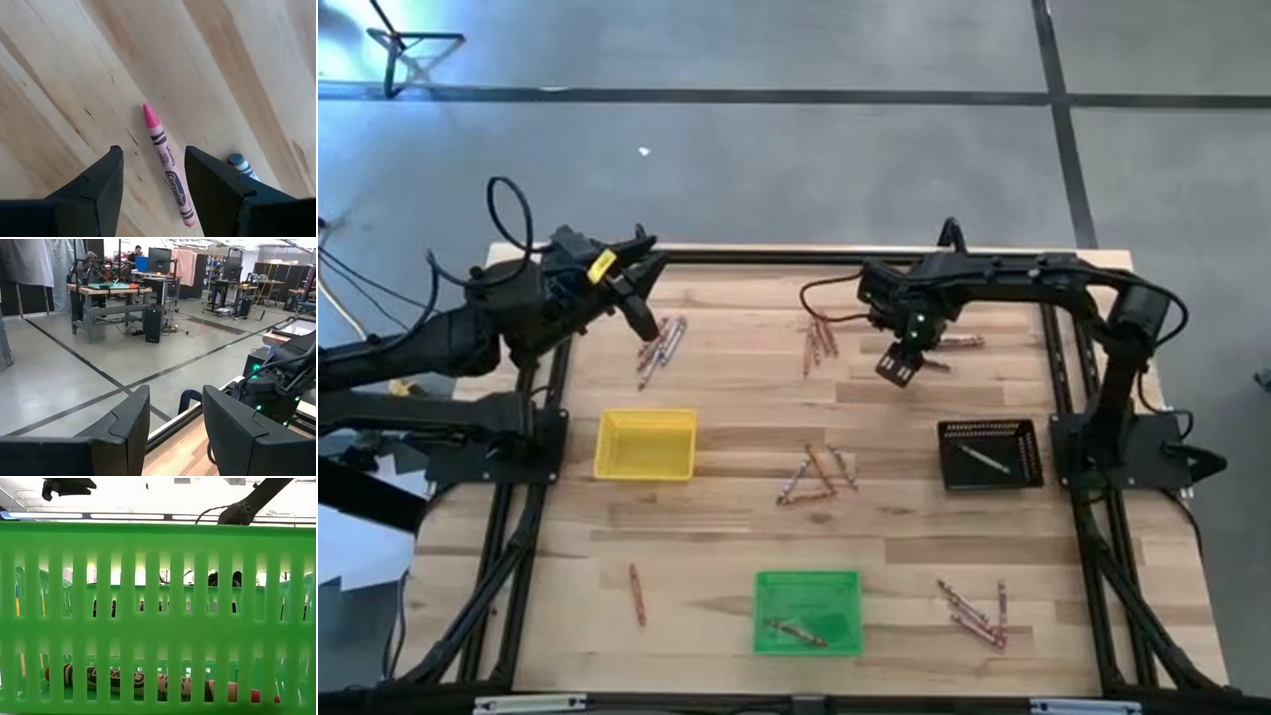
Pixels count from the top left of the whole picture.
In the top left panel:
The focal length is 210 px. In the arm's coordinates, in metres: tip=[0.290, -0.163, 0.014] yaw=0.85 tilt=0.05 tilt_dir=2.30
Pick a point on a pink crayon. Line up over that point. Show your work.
Pink crayon: pixel (168, 167)
Going straight down, the gripper lands at: (154, 138)
Error right in the picture ~ 0.009 m
Error up in the picture ~ -0.021 m
Picture right, in the arm's axes = (cos(yaw), sin(yaw)) = (cos(0.85), sin(0.85)) = (0.660, 0.751)
Picture up, in the arm's axes = (-sin(yaw), cos(yaw)) = (-0.751, 0.660)
Move = error right * picture right + error up * picture up = 0.009 * (0.660, 0.751) + (-0.021) * (-0.751, 0.660) = (0.022, -0.007) m
New position = tip + move = (0.290, -0.163) + (0.022, -0.007) = (0.312, -0.170) m
Distance to move = sqrt(0.022**2 + (-0.007)**2) = 0.023 m
Lined up before the move (within 0.02 m)? 0.023 >= 0.02, so no
